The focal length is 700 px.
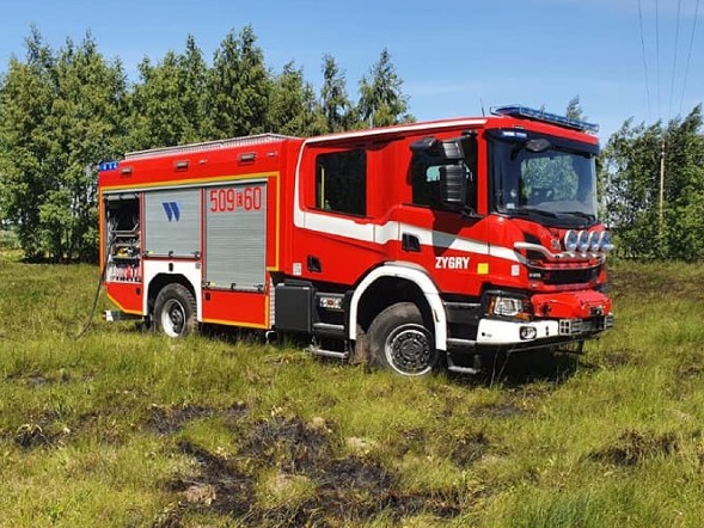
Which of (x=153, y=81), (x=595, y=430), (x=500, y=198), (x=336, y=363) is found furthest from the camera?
(x=153, y=81)

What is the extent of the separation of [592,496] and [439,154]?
4.21 meters

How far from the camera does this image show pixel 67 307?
593 inches

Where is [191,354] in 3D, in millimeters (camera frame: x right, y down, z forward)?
(-2070, 1164, 8872)

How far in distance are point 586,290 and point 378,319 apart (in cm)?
247

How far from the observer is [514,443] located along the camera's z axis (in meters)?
5.88

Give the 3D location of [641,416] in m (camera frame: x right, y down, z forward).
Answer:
(2.68, 1.42, 6.58)

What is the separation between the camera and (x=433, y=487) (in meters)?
4.87

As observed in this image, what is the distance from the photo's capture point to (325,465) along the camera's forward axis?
535cm

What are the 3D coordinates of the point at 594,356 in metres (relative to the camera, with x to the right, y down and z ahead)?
(3.36, 1.29, 9.84)

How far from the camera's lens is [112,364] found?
27.5 feet

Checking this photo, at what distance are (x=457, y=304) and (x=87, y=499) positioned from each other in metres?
4.74

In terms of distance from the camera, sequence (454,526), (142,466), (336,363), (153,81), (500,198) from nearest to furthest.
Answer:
(454,526)
(142,466)
(500,198)
(336,363)
(153,81)

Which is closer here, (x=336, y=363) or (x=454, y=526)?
(x=454, y=526)

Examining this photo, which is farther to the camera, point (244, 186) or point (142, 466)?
point (244, 186)

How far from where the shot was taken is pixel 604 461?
214 inches

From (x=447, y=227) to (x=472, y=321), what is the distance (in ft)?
3.57

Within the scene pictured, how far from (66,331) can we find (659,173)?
39556mm

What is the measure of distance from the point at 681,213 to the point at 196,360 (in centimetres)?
3370

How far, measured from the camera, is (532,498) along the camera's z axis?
4455mm

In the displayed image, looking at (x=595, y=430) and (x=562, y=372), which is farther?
(x=562, y=372)

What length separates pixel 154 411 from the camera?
6660mm

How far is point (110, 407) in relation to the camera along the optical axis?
666cm
